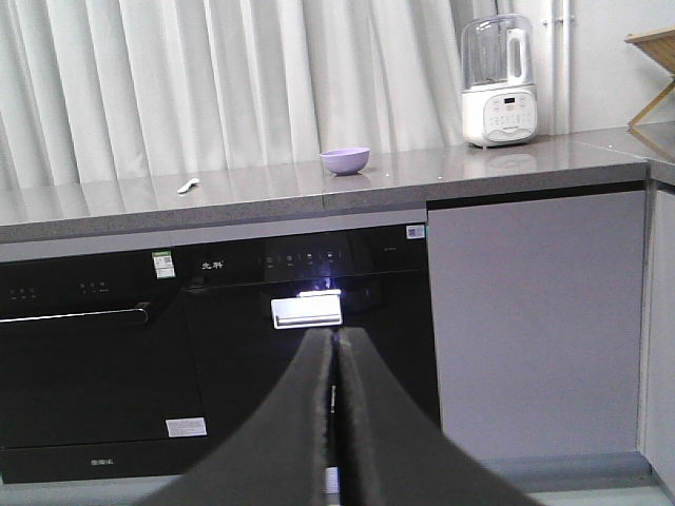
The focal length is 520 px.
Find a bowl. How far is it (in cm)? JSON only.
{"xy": [343, 162], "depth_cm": 133.1}
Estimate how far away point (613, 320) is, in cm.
120.1
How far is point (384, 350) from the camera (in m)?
1.26
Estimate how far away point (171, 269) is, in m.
1.23
